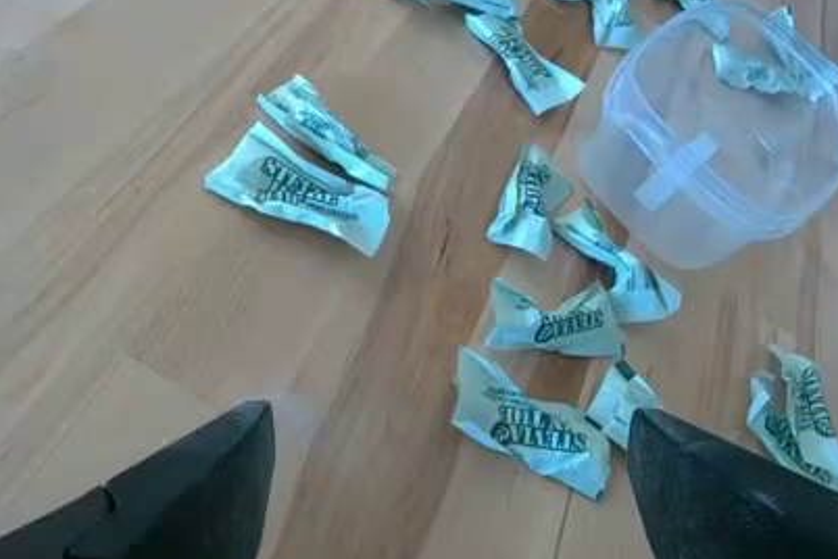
Tell me the along-axis distance from the gripper's tips to the packets located at [532, 428].
=> Around 0.099 m
With respect to the gripper, is the packets located at [532, 428] located on the left or on the right?
=> Right
